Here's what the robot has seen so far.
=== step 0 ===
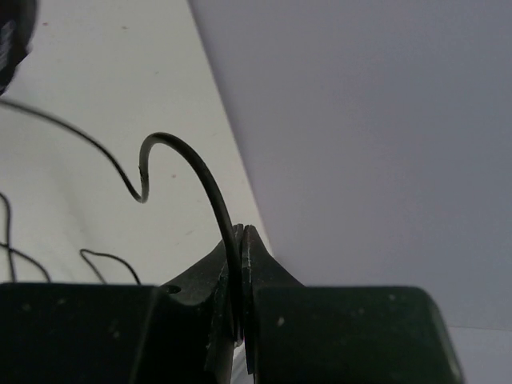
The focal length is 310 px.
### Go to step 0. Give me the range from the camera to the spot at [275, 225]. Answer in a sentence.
Measured from the camera, the spot at [275, 225] is 79.3 centimetres away.

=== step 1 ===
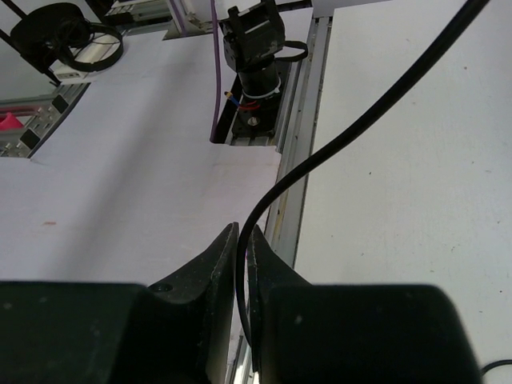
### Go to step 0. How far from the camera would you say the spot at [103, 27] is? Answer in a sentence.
The spot at [103, 27] is at a depth of 53.4 centimetres.

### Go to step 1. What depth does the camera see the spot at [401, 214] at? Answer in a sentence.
The distance between the lens and the spot at [401, 214] is 34.6 centimetres.

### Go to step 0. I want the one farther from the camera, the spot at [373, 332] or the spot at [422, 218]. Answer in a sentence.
Of the pair the spot at [373, 332] and the spot at [422, 218], the one farther out is the spot at [422, 218].

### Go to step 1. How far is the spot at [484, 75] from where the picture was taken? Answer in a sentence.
Relative to the camera, the spot at [484, 75] sits at a depth of 44.1 centimetres.

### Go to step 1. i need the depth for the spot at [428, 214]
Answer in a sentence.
The distance between the lens and the spot at [428, 214] is 33.8 centimetres.

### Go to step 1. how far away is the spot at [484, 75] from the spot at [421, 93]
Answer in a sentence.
Going straight from the spot at [421, 93] to the spot at [484, 75] covers 8.8 centimetres.

